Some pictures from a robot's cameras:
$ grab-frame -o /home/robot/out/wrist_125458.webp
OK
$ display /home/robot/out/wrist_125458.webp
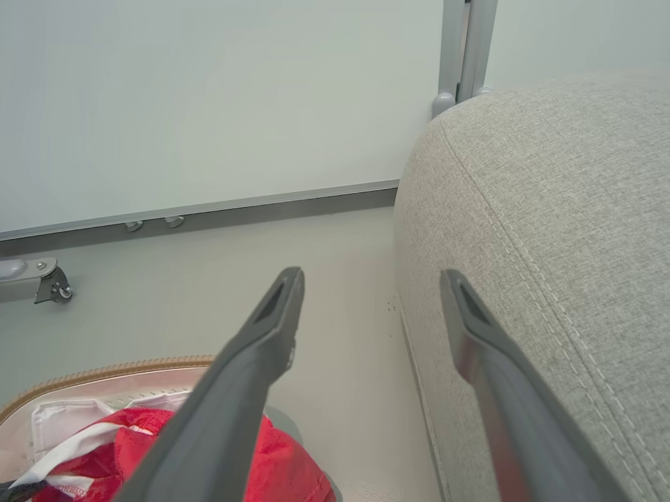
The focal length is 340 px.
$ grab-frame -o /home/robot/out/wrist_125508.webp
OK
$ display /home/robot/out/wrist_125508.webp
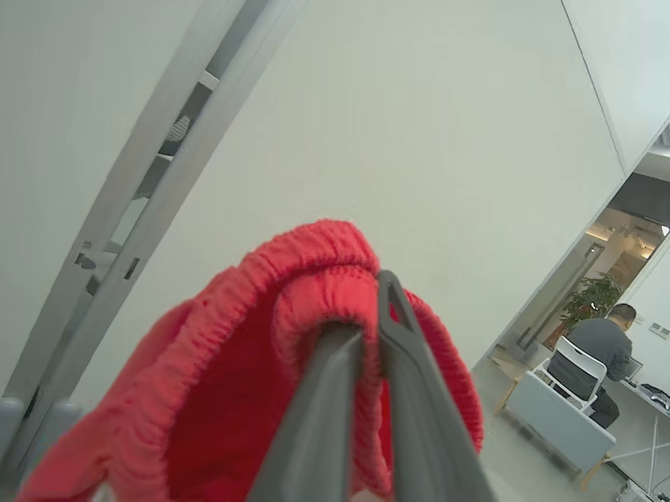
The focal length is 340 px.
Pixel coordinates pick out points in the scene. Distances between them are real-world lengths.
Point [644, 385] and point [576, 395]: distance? 67.0 centimetres
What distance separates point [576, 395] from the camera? 222.1 centimetres
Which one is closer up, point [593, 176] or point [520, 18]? point [520, 18]
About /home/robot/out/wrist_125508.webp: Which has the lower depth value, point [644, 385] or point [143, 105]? point [143, 105]
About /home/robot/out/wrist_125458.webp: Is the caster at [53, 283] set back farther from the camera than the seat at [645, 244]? yes
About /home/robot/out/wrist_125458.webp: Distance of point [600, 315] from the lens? 14.0 centimetres
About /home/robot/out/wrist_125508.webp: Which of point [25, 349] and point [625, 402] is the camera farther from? point [625, 402]
